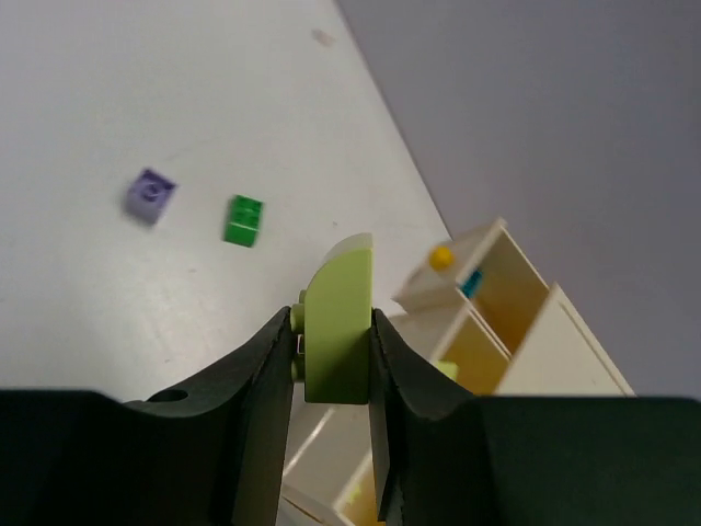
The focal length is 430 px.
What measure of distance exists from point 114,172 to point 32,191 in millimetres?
69

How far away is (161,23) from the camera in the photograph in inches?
18.32

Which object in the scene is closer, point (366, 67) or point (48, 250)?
point (48, 250)

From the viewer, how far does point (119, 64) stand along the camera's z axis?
434 mm

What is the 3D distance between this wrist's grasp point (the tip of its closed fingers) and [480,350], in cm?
18.3

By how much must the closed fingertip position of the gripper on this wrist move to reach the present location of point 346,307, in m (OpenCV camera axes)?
(0.005, -0.005, -0.022)

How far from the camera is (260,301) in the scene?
17.93 inches

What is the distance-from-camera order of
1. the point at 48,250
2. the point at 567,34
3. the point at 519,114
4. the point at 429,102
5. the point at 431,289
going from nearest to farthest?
the point at 431,289, the point at 48,250, the point at 567,34, the point at 519,114, the point at 429,102

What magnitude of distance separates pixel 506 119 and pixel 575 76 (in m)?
0.09

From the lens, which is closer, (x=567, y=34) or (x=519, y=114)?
(x=567, y=34)

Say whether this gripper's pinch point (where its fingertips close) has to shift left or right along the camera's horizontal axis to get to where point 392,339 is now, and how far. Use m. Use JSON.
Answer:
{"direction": "right", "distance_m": 0.017}

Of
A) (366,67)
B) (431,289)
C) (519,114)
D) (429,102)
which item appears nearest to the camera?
(431,289)

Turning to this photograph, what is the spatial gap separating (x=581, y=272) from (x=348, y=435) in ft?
1.22

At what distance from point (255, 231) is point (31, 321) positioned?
20.9 cm

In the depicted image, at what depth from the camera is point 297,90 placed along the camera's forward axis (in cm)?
53.7

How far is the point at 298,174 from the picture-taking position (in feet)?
1.68

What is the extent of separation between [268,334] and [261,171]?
0.40 m

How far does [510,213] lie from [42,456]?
55.3cm

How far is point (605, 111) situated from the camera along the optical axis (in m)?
0.41

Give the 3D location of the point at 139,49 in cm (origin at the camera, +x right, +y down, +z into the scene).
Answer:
(-22.3, -23.1, 44.7)

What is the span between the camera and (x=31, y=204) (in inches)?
14.57

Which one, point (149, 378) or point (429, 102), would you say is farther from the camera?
point (429, 102)

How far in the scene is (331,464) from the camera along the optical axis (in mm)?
240

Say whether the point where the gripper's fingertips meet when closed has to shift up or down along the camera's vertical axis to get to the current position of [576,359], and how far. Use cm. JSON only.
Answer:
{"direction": "down", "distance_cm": 5.2}

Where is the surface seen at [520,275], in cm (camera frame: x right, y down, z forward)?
(13.3, 0.5, 33.5)

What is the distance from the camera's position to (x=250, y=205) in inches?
17.77

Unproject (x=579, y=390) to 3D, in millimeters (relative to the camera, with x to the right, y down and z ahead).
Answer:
(171, 90, 317)
